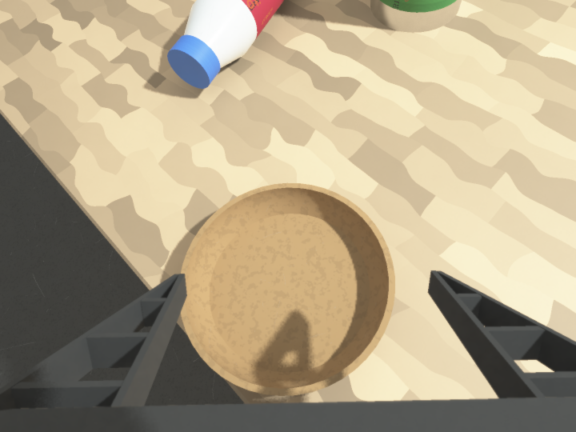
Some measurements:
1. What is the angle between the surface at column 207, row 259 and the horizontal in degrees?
59 deg
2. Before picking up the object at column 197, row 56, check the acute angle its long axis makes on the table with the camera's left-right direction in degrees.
63 deg
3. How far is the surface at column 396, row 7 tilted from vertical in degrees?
1 deg
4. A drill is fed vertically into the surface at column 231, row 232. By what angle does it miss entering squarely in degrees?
55 deg
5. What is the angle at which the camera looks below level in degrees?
63 deg
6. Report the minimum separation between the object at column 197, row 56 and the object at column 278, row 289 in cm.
8.6 cm
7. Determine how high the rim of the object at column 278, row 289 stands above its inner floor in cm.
1.6 cm
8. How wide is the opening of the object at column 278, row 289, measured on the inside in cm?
9.4 cm
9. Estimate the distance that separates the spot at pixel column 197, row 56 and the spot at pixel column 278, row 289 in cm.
14.4 cm
